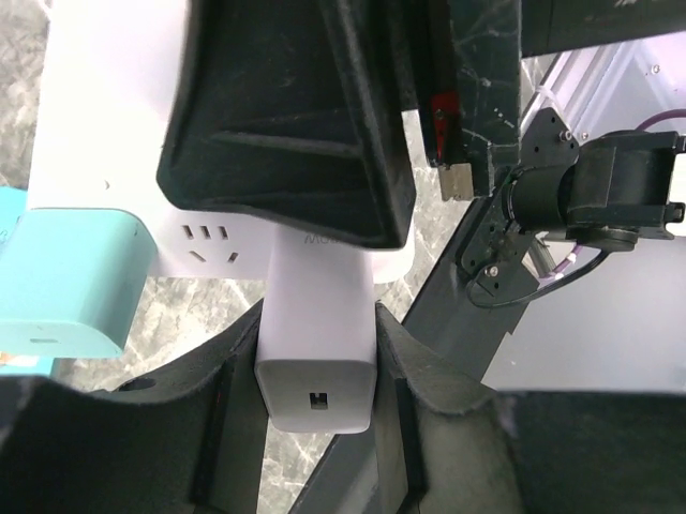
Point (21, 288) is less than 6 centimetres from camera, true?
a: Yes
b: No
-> b
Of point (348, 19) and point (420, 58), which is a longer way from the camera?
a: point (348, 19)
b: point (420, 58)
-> b
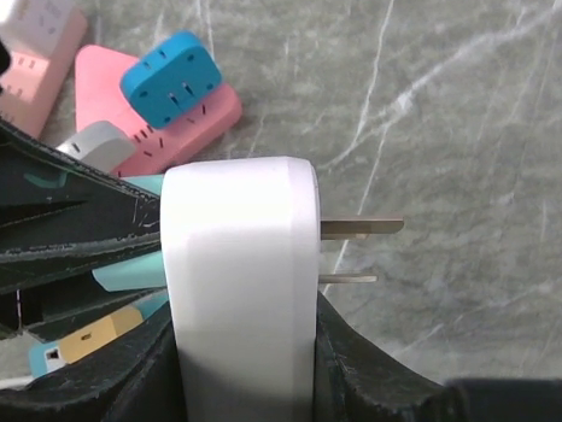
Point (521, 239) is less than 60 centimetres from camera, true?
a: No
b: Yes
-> b
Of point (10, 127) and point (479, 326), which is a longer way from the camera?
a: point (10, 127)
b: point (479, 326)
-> b
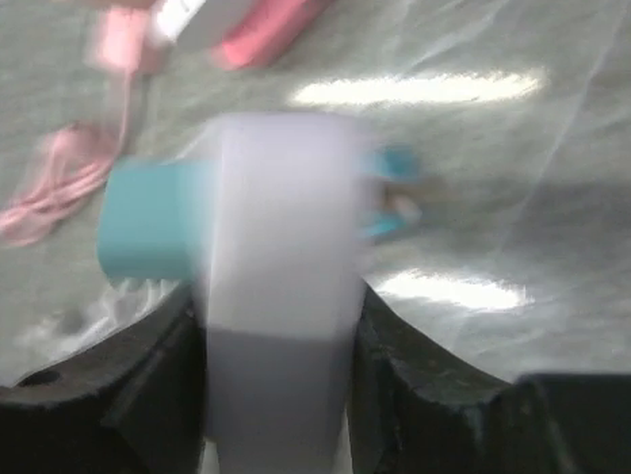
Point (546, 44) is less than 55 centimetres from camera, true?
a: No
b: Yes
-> b
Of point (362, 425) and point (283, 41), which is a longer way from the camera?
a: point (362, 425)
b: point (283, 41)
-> b
